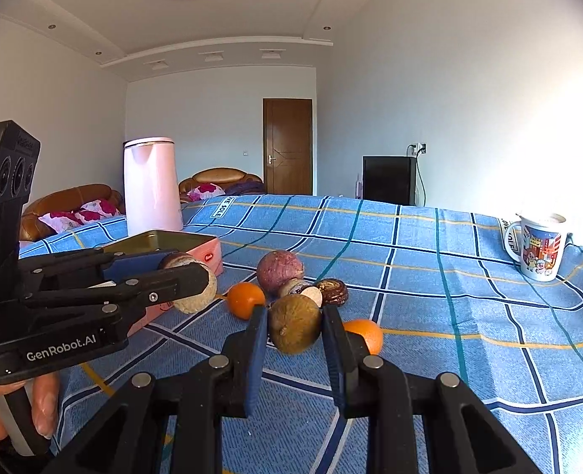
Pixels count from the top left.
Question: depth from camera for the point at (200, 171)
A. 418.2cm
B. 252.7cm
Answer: A

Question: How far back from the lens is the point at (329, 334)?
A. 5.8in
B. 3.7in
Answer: B

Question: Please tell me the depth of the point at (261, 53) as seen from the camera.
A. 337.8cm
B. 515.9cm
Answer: A

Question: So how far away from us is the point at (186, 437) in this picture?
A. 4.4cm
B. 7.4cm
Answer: A

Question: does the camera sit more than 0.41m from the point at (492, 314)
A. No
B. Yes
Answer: A

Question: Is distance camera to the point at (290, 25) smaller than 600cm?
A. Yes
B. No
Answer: A

